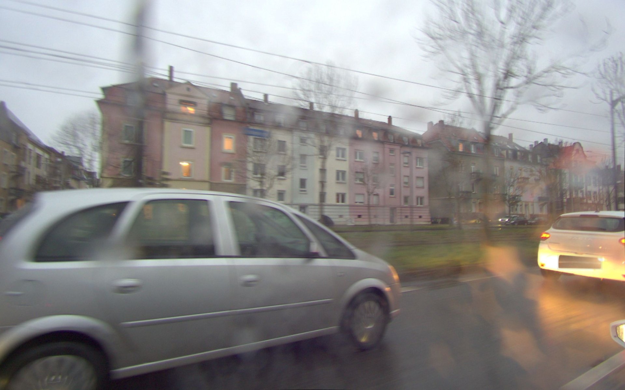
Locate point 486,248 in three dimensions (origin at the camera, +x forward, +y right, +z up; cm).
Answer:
(971, 521, -150)

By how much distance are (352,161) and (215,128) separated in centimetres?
1943

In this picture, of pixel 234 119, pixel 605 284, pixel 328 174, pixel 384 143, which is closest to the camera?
pixel 605 284

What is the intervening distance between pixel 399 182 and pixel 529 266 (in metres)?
44.9

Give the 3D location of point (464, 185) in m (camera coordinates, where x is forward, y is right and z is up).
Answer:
(57.36, 26.73, 2.11)

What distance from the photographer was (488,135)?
1026 cm

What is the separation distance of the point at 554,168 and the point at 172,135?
3977 centimetres

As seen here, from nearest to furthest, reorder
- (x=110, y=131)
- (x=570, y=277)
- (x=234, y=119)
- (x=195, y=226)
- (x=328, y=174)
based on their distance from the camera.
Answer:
(x=195, y=226)
(x=570, y=277)
(x=234, y=119)
(x=110, y=131)
(x=328, y=174)

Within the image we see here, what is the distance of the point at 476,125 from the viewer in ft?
33.8

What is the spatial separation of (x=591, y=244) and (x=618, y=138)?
14.1 meters

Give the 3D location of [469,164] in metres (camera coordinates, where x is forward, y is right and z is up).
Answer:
(58.80, 28.46, 5.73)

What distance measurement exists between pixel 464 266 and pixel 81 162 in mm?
26966

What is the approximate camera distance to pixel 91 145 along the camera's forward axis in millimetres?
25928

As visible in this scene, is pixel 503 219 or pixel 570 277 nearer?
pixel 570 277

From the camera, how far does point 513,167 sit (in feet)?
211

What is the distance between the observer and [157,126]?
114 ft

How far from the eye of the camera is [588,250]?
18.9 ft

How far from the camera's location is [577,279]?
5796 millimetres

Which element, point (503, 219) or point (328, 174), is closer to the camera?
point (328, 174)

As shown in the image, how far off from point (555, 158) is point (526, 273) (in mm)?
32161

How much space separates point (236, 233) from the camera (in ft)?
9.12

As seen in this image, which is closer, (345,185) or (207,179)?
(207,179)

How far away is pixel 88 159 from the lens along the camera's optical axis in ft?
84.2
